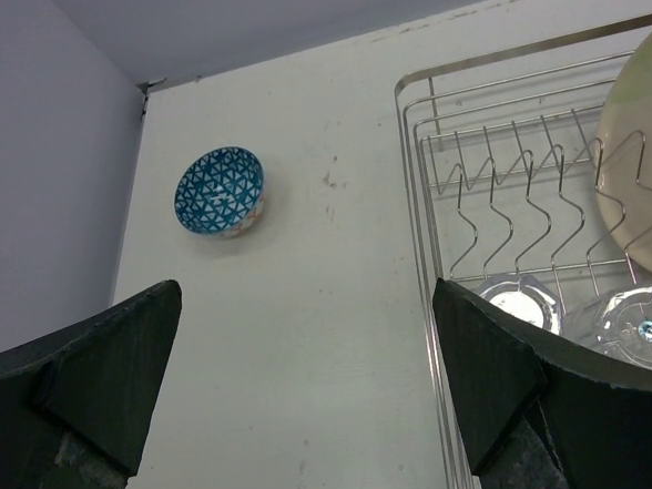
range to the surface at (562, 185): 0.439 m.
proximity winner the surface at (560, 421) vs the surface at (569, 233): The surface at (560, 421).
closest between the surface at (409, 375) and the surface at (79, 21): The surface at (409, 375).
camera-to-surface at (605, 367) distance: 0.075 m.
